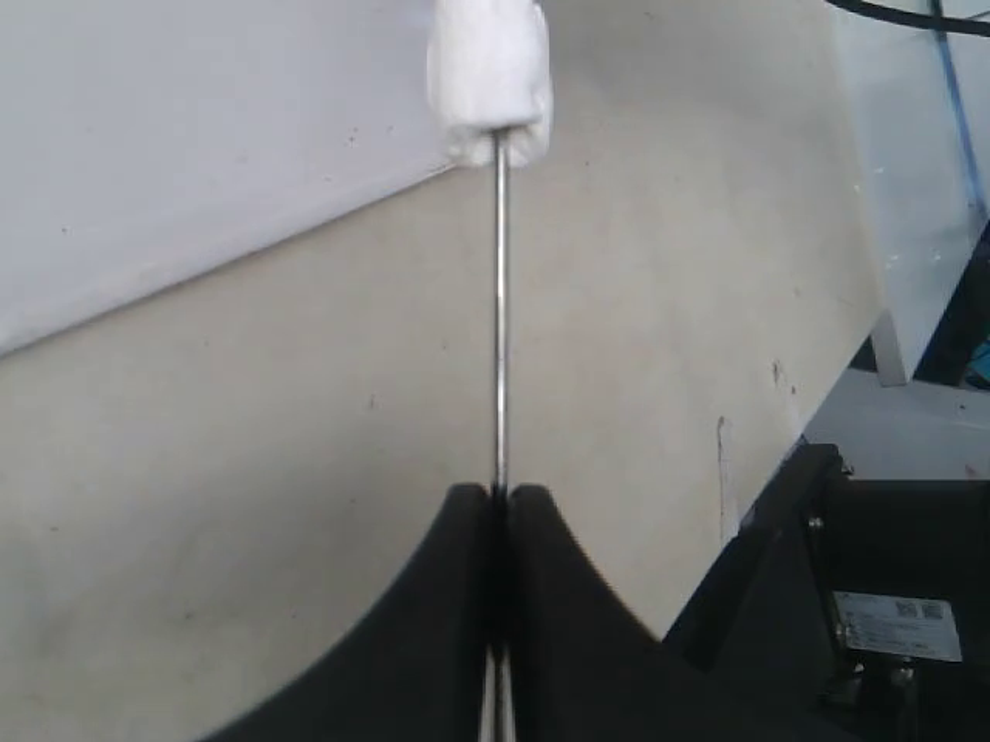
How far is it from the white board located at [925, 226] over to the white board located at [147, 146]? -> 104.0 centimeters
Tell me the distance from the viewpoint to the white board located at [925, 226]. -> 99.9 centimeters
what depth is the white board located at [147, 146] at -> 19.1 centimeters
